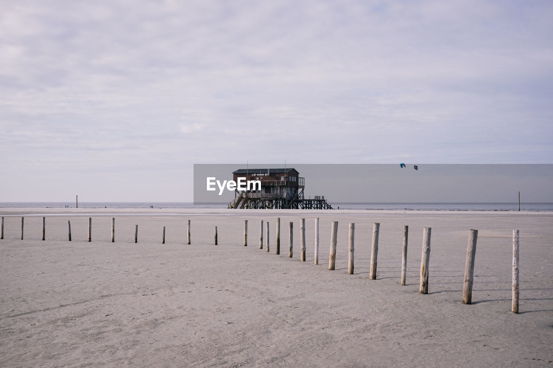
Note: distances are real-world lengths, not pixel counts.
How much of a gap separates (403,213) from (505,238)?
124 ft

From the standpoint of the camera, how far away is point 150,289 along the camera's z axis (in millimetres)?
10906

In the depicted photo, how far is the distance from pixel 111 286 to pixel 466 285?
8861 mm

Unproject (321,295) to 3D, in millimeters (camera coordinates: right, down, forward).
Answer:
(1089, 2714, 10328)

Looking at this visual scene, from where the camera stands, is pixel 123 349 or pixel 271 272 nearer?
pixel 123 349

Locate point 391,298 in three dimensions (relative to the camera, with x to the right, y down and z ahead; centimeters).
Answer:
(270, 269, 995)

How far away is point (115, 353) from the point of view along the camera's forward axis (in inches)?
256

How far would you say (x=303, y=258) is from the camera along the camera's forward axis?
15812 mm

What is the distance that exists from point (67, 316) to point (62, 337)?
4.46 feet

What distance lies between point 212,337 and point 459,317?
4895 millimetres

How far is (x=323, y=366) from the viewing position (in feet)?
19.9

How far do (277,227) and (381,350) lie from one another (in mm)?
11704

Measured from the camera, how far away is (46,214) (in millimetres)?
58250

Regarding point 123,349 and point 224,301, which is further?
point 224,301

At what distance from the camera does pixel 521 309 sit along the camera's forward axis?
9.01m

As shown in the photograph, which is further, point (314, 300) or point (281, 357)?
point (314, 300)

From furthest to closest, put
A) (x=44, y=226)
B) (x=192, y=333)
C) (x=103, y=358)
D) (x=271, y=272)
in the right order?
1. (x=44, y=226)
2. (x=271, y=272)
3. (x=192, y=333)
4. (x=103, y=358)

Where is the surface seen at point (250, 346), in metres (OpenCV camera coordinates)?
(-0.42, 2.63, 6.86)

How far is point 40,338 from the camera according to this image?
719 centimetres

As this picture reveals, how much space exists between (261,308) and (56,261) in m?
10.1

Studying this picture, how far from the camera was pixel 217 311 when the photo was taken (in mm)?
8891

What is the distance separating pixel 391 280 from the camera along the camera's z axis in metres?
12.2

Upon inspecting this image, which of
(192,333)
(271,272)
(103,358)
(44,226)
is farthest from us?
(44,226)
